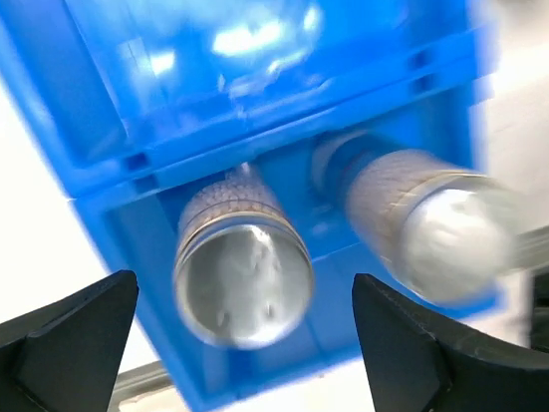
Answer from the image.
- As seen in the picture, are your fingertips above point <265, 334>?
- yes
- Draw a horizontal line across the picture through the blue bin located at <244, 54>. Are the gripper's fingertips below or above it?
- below
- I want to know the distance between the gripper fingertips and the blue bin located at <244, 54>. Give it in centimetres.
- about 18.2 cm
